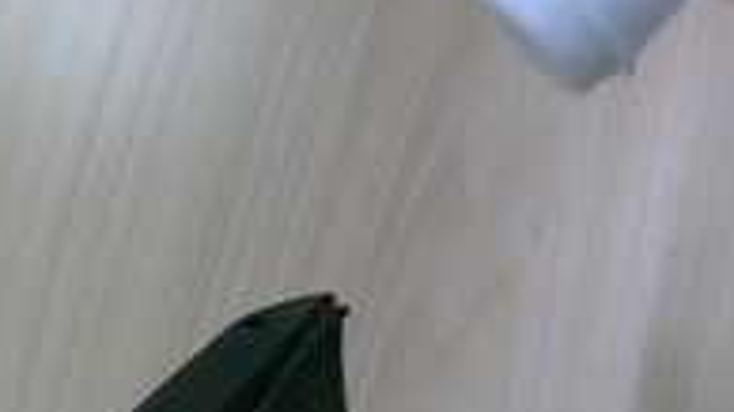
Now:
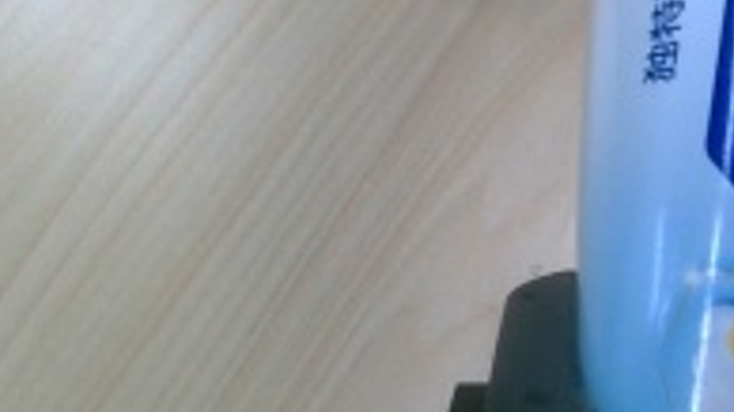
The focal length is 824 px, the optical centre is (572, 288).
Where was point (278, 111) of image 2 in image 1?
[226, 120]
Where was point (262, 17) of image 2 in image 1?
[181, 16]
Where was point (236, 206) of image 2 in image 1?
[215, 236]
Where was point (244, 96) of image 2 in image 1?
[188, 112]
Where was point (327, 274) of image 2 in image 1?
[325, 287]
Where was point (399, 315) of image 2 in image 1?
[409, 314]
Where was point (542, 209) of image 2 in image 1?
[529, 159]
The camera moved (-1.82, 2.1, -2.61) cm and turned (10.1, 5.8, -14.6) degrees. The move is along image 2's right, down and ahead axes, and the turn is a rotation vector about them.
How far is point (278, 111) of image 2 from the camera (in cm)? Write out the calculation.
In image 1: (226, 120)
Lens distortion: small
With the camera's turn undone = (226, 120) rotated by (-10.1, -5.8, 14.6) degrees = (173, 169)
Shift in x = 173 − 278 = -105 px
Pixels from centre = 173 − 572 = -399 px
Depth = (focal length × move right − pixels from centre × move ahead) ÷ shift = (824 × (-1.82) − (-399) × (-2.61)) ÷ (-105) = (-1499.68 − 1041.39) ÷ (-105) = -2541.07 ÷ (-105) = 24.2 cm
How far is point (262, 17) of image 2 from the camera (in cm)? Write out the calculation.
In image 1: (181, 16)
Lens distortion: small
With the camera's turn undone = (181, 16) rotated by (-10.1, -5.8, 14.6) degrees = (163, 61)
Shift in x = 163 − 262 = -99 px
Pixels from centre = 163 − 572 = -409 px
Depth = (focal length × move right − pixels from centre × move ahead) ÷ shift = (824 × (-1.82) − (-409) × (-2.61)) ÷ (-99) = (-1499.68 − 1067.49) ÷ (-99) = -2567.17 ÷ (-99) = 25.9 cm
